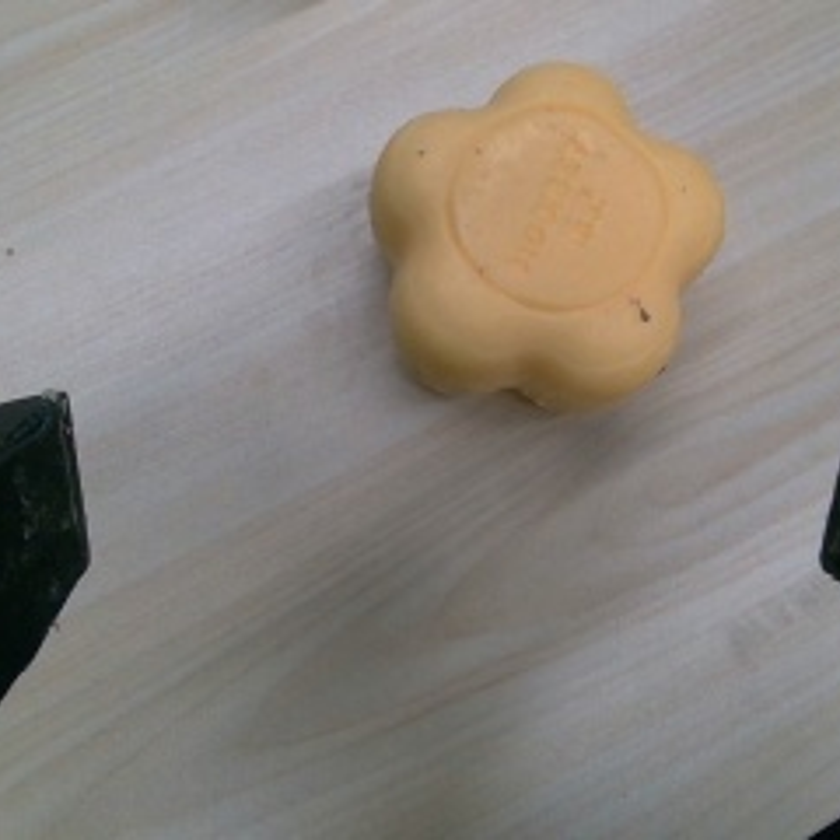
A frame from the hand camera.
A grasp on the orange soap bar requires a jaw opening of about 0.059 meters.
